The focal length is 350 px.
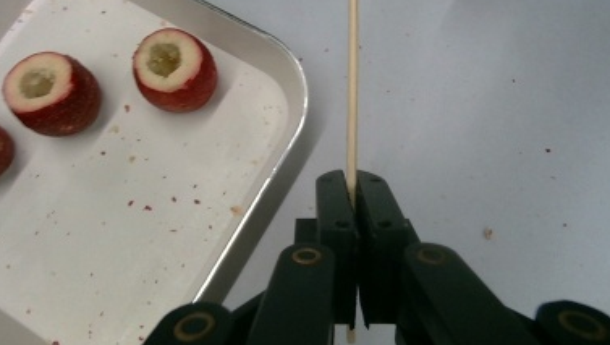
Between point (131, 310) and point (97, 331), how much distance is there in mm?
15

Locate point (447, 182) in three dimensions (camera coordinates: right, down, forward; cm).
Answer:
(5.7, 0.4, 13.9)

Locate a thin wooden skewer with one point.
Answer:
(351, 83)

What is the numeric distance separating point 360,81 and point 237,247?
0.085 metres

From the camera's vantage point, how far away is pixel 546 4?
153mm

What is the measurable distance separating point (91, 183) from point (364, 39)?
0.130 meters

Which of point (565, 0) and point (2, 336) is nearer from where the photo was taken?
point (2, 336)

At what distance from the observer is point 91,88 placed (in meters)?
0.139

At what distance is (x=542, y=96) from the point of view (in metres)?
0.144

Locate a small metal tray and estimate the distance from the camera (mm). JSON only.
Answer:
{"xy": [130, 229], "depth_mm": 139}

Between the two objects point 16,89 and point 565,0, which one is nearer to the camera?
point 16,89

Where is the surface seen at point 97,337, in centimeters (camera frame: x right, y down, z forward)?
(-7.8, 6.2, 13.2)

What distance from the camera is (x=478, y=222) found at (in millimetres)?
135

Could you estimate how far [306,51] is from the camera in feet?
0.506

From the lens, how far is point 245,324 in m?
0.062

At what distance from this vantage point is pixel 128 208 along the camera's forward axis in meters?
0.140

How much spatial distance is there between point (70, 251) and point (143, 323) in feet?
0.135

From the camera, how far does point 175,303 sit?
132 millimetres
